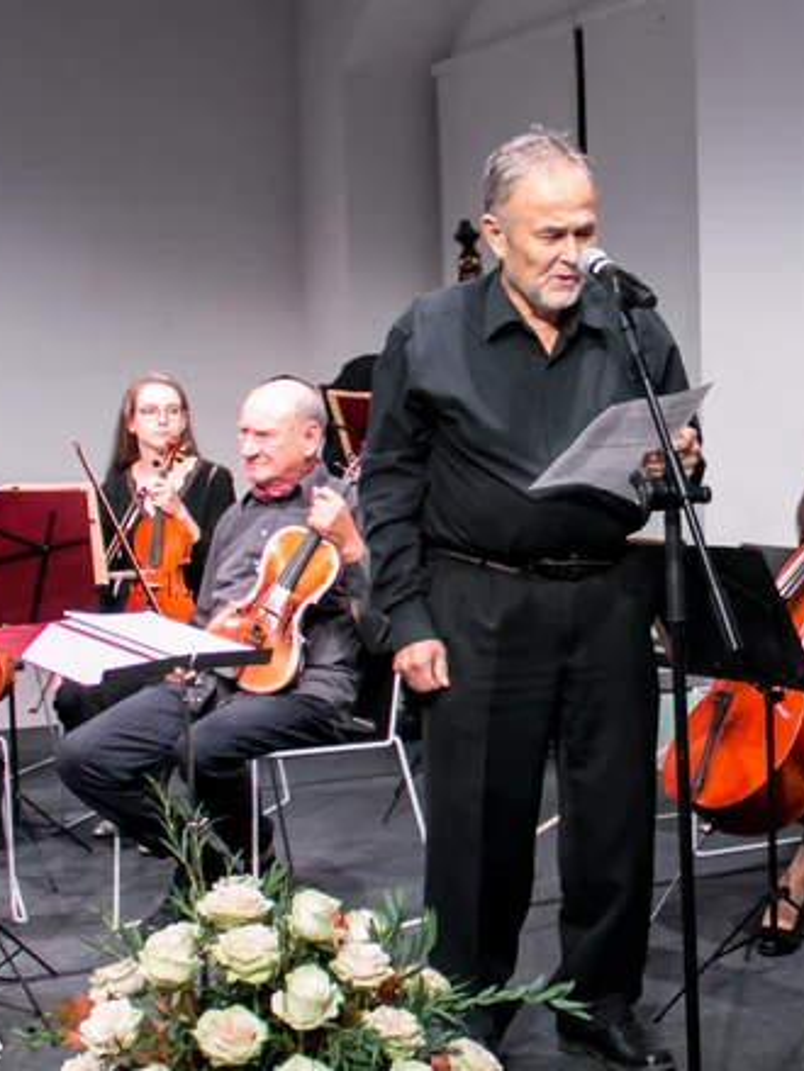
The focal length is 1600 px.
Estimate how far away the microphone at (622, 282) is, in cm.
231.0
